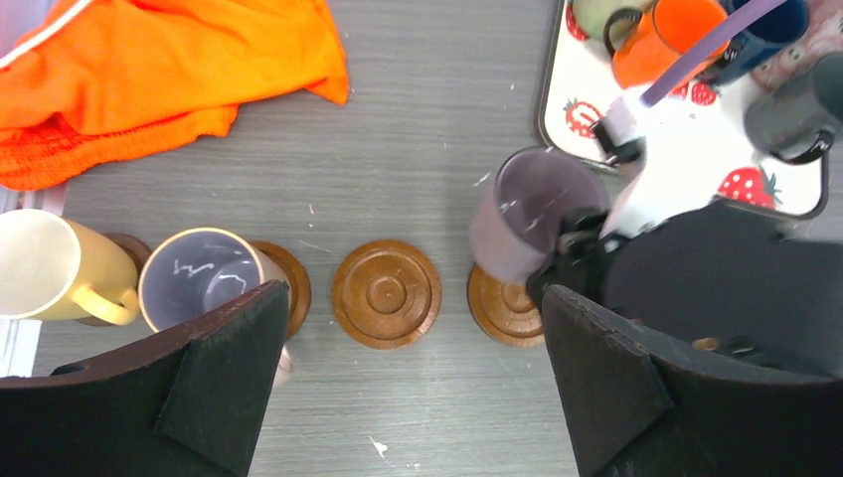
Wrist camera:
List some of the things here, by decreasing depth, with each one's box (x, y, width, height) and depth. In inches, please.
1. blue mug: [701, 0, 108, 85]; 18.6 in
2. orange mug: [603, 0, 126, 88]; 18.1 in
3. dark gray mug: [744, 53, 99, 112]; 17.8 in
4. brown wooden coaster: [332, 239, 109, 111]; 16.9 in
5. orange cloth: [0, 0, 349, 190]; 16.7 in
6. brown wooden coaster: [251, 240, 60, 99]; 16.6 in
7. brown wooden coaster: [76, 233, 76, 94]; 16.3 in
8. yellow mug: [0, 209, 139, 116]; 14.6 in

